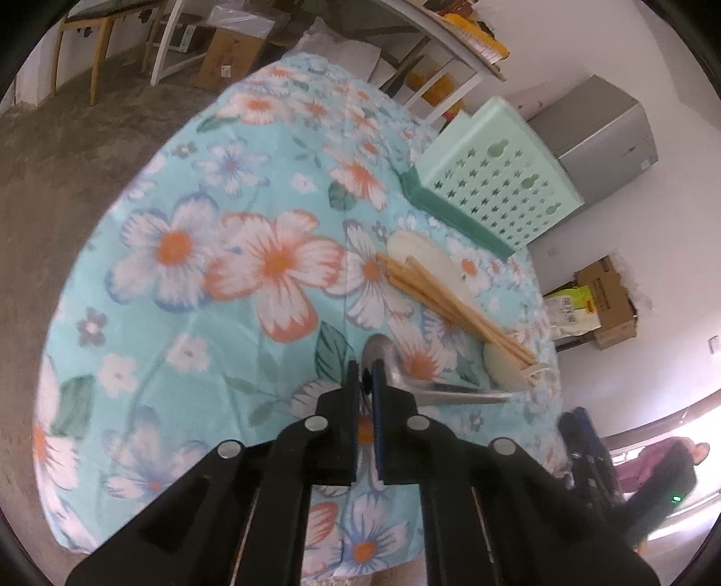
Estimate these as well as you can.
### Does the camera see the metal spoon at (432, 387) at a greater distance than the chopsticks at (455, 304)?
No.

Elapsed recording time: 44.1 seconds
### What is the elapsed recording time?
The elapsed recording time is 44.1 seconds.

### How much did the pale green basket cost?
The photo doesn't show what the basket cost, so I can't tell.

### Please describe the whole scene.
A black gripper reaches over a table covered in a light blue cloth with orange and white flowers, with a metal spoon at its tips. Wooden chopsticks and other utensils lie nearby, and a pale green perforated basket stands toward the back. Around the table are a concrete-looking floor, a chair, cardboard boxes and a pale wall.

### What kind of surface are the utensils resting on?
A table covered with a floral cloth

